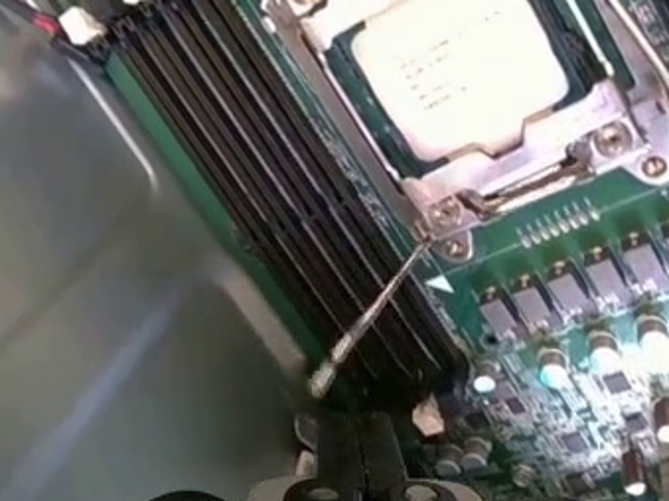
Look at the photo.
<question>which one is more distant the cpu at column 464, row 58 or the thin socket lever at column 373, row 312</question>
<answer>The thin socket lever.</answer>
<question>What depth would a depth sensor at the camera report for the green motherboard at column 593, row 223?</question>
<answer>Approximately 8.3 in.</answer>
<question>Tell me how far into the scene pixel column 549, row 354 sits, measured from the camera.</question>
<answer>Approximately 9.1 in.</answer>
<question>Find which of pixel column 462, row 32 and pixel column 229, row 111 lies farther from the camera.</question>
<answer>Pixel column 229, row 111.</answer>
